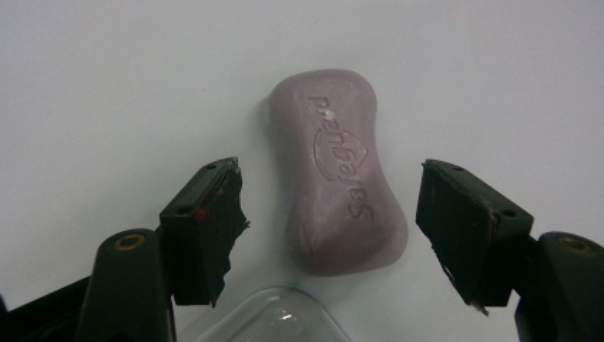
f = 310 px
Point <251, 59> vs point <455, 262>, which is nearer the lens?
Point <455, 262>.
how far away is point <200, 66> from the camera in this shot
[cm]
17.5 centimetres.
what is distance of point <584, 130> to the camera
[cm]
16.6 centimetres.
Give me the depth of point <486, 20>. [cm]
18.6 centimetres.
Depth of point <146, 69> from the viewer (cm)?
17.4 centimetres.
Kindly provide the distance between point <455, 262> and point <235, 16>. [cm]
17.5 centimetres.
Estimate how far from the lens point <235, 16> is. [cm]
18.5 centimetres.
